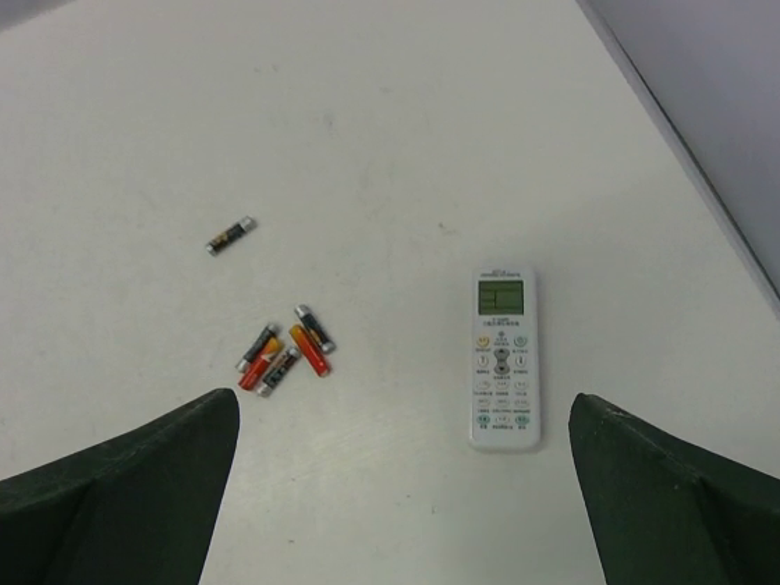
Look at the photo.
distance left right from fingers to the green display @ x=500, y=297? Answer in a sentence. The lateral offset of the green display @ x=500, y=297 from the gripper fingertips is 2.6 inches to the right.
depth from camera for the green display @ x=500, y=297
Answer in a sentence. From the viewpoint of this photo, the green display @ x=500, y=297 is 15.3 inches away.
